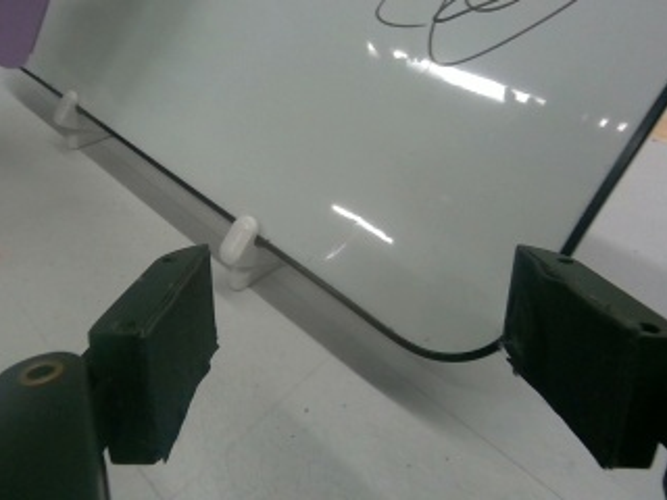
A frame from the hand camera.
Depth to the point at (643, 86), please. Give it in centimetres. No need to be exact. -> about 14 centimetres
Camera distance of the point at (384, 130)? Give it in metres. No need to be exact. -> about 0.18 metres
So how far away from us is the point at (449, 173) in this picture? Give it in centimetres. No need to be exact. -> about 16 centimetres
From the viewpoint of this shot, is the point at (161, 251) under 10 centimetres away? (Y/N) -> N
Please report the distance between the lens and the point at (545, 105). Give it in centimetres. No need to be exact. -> about 15 centimetres
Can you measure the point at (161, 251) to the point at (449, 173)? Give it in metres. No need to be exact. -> about 0.15 metres
